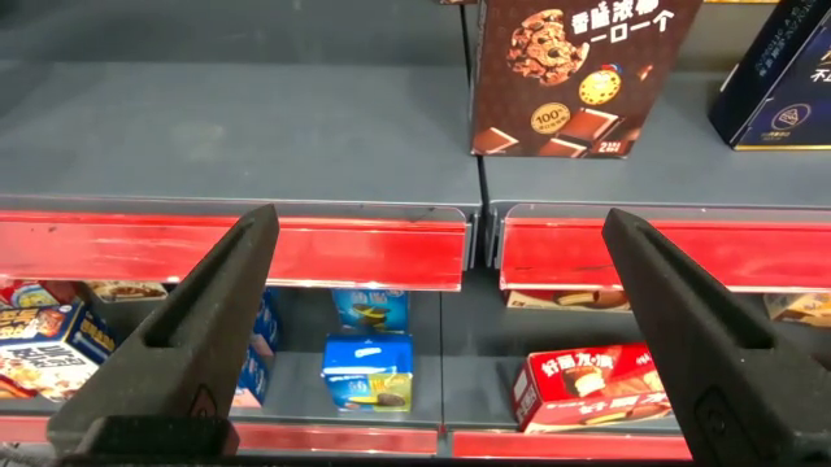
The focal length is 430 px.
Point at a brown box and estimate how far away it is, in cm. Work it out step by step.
Position in the image: (575, 60)
Edges: (474, 79), (664, 79)
Size in the image = 664 − 474 = 190 px
True size ≈ 9.5 cm
Distance from the camera = focal length × true size ÷ size in the image = 430 × 9.5 ÷ 190 = 21.5 cm
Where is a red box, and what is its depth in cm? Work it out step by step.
Position in the image: (584, 388)
Edges: (585, 347), (594, 426)
Size in the image = √((594 − 585)² + (426 − 347)²) = 80 px
True size ≈ 8.9 cm
Distance from the camera = focal length × true size ÷ size in the image = 430 × 8.9 ÷ 80 = 47.8 cm
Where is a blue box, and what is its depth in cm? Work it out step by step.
Position in the image: (368, 361)
Edges: (322, 372), (412, 372)
Size in the image = 412 − 322 = 90 px
True size ≈ 9.4 cm
Distance from the camera = focal length × true size ÷ size in the image = 430 × 9.4 ÷ 90 = 44.9 cm
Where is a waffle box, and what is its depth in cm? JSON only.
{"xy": [56, 337], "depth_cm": 42.4}
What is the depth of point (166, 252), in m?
0.245
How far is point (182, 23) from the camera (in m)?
0.348
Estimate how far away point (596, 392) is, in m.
0.445
